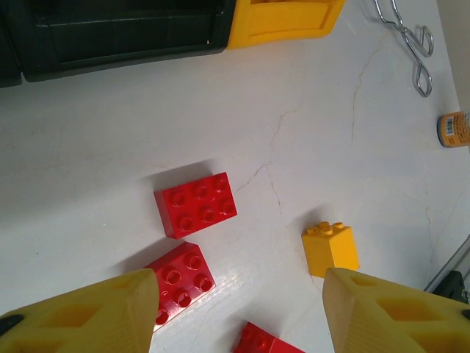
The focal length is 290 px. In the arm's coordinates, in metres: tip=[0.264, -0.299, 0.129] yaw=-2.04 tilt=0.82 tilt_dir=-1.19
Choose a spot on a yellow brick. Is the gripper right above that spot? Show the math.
Yellow brick: at (330, 248)
Spot straight below the gripper: (141, 251)
Offset right in the picture ~ 0.146 m
Offset up in the picture ~ -0.007 m
Picture right, in the arm's axes = (cos(yaw), sin(yaw)) = (cos(-2.04), sin(-2.04)) = (-0.452, -0.892)
Picture up, in the arm's axes = (-sin(yaw), cos(yaw)) = (0.892, -0.452)
Move = offset right * picture right + offset up * picture up = 0.146 * (-0.452, -0.892) + (-0.007) * (0.892, -0.452) = (-0.072, -0.127) m
New position = tip + move = (0.264, -0.299) + (-0.072, -0.127) = (0.192, -0.426) m
Distance to move = sqrt((-0.072)**2 + (-0.127)**2) = 0.146 m
Lined up (within 0.02 m)? 0.146 >= 0.02, so no
